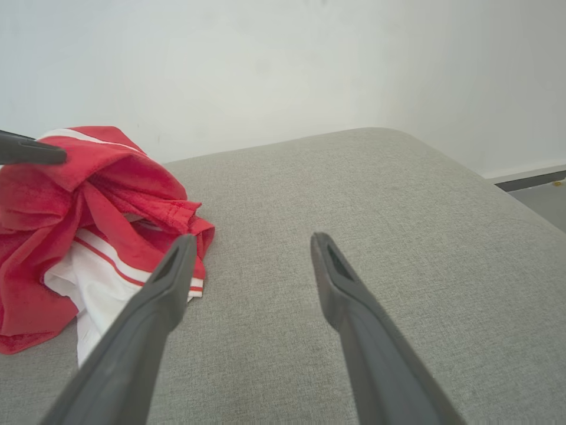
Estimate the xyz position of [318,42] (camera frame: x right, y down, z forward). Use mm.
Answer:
(69, -339, 604)

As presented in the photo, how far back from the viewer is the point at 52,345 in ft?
0.710

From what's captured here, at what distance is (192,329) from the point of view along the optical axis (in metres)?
0.224

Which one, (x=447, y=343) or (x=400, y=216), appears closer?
(x=447, y=343)

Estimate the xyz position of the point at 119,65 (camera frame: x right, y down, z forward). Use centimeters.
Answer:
(-32.3, -29.2, 56.5)

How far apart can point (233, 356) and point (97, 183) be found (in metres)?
0.169

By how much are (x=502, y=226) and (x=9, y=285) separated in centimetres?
43.1

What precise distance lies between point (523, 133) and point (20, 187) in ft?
3.287

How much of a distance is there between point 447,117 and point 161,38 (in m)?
0.651

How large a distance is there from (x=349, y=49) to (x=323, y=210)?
1.467ft

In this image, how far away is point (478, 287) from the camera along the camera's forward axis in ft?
0.793

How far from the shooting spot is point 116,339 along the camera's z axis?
64mm

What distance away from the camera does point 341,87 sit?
654mm

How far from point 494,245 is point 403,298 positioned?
114 mm

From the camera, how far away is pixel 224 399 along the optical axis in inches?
7.34

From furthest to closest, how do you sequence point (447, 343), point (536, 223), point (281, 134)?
point (281, 134), point (536, 223), point (447, 343)

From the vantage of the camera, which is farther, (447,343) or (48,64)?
(48,64)

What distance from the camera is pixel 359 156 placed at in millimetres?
438

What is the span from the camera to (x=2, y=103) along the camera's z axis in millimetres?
555

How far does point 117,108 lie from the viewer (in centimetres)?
60.2

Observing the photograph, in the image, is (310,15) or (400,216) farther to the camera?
(310,15)

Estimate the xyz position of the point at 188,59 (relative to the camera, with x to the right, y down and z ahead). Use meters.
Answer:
(-0.187, -0.304, 0.581)

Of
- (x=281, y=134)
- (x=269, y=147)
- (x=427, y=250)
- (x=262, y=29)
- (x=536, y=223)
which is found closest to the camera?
(x=427, y=250)
